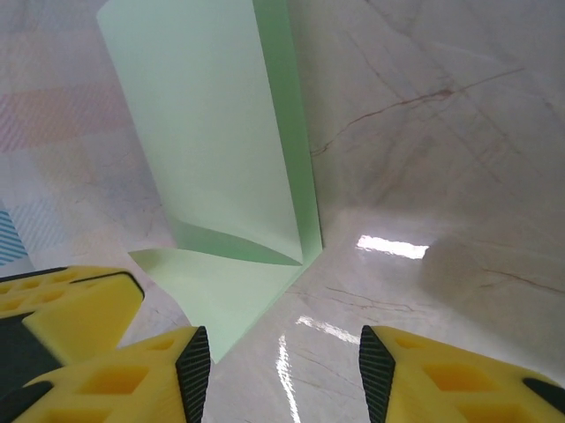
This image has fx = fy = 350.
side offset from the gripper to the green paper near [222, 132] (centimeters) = 2 to the left
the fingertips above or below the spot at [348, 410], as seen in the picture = above
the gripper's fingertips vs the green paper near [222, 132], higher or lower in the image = lower
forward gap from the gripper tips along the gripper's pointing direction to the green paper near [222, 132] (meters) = 0.05
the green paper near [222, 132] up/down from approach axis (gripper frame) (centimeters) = 4 up
